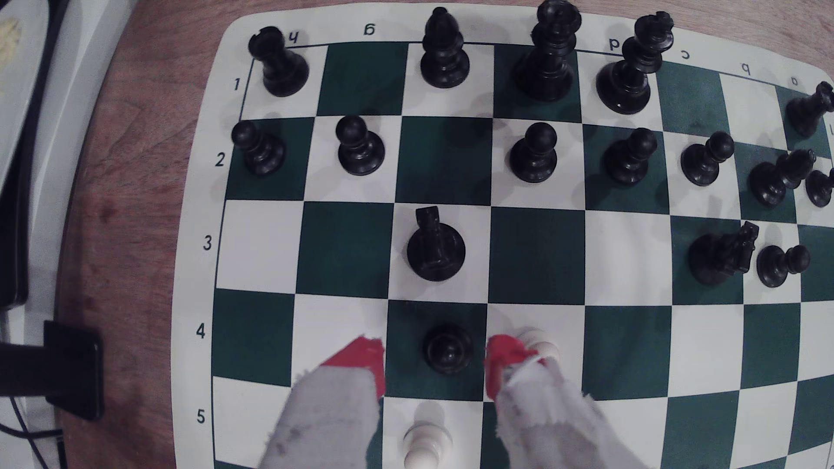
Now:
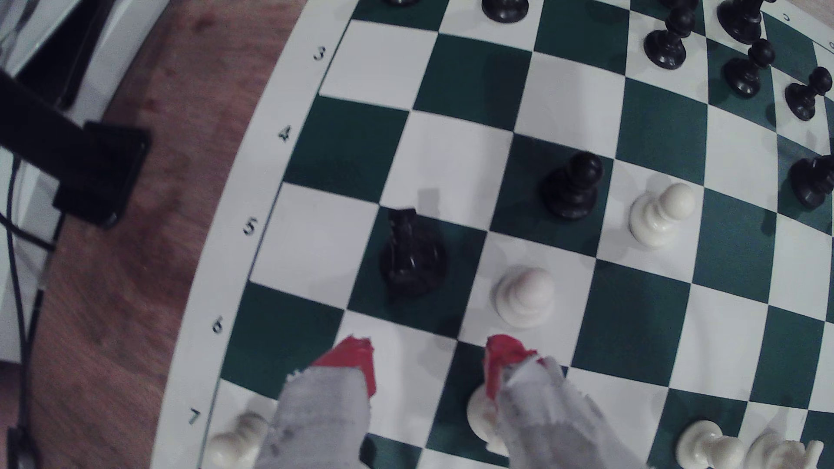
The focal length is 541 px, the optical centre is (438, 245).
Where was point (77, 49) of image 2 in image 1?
[15, 248]
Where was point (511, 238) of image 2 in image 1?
[406, 399]
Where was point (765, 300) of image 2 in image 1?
[663, 394]
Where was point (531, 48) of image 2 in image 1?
[394, 204]
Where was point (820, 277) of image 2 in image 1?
[728, 351]
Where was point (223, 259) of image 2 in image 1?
[190, 442]
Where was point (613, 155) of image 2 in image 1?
[487, 301]
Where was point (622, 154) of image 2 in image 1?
[496, 298]
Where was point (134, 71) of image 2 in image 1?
[68, 271]
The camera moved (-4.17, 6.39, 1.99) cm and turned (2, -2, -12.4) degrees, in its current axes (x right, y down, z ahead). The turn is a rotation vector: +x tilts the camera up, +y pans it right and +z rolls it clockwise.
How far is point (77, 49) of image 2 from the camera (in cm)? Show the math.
Same point in image 1: (15, 248)
Lens distortion: too large to triangulate
Depth ≈ 20.4 cm
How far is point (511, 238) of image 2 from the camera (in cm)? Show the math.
Same point in image 1: (406, 399)
Lens distortion: small
Corrected for the turn = (406, 399) rotated by (-2, 2, 12.4) degrees = (390, 411)
Shift in y = 411 - 238 = 173 px
Pixels from centre = 411 - 245 = 166 px
Depth = (focal length × move down - pixels from centre × move ahead) / shift = (541 × 6.39 - 166 × 1.99) / 173 = (3456.99 - 330.34) / 173 = 3126.65 / 173 = 18.1 cm
